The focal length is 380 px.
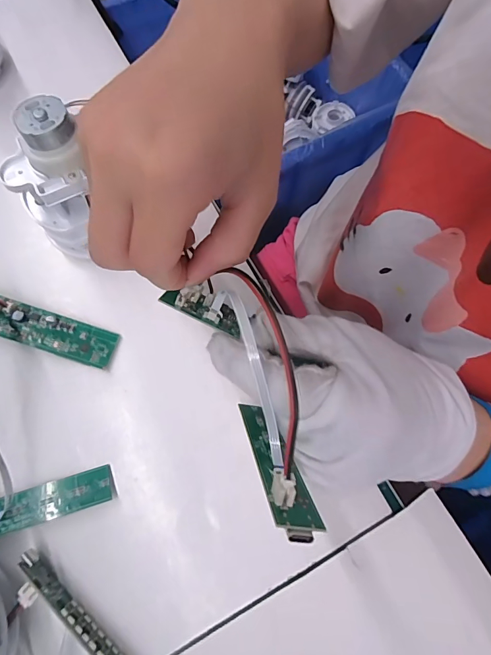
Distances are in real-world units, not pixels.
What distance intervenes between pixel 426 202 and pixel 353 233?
6.6 cm

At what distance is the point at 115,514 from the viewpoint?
19.6 cm

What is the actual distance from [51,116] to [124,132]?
0.076m

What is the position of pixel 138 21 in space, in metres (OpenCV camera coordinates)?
(-0.177, -0.504, 0.566)

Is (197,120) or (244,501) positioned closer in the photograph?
(197,120)

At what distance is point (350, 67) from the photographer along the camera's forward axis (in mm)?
240

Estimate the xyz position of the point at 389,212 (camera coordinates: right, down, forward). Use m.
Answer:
(0.088, -0.072, 0.232)

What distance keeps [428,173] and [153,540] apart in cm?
23.5

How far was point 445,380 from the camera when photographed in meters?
0.192

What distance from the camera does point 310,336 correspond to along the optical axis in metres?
0.171

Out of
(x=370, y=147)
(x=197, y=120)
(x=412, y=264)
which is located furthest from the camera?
(x=370, y=147)

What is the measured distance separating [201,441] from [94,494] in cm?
5.8

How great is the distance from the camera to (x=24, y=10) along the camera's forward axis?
284mm

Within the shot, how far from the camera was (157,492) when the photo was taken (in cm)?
20.1

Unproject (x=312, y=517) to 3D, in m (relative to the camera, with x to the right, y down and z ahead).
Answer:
(0.022, 0.062, 0.133)

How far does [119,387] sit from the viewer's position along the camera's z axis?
0.216 metres

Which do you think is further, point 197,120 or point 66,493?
point 66,493

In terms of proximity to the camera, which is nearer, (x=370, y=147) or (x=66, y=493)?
(x=66, y=493)

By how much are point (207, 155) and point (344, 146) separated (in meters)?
0.484

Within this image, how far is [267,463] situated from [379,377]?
5.7 cm

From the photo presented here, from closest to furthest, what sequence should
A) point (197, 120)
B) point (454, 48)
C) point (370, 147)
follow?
point (197, 120) < point (454, 48) < point (370, 147)

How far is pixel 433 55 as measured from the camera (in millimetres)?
175

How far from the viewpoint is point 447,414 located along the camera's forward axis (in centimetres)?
18.1
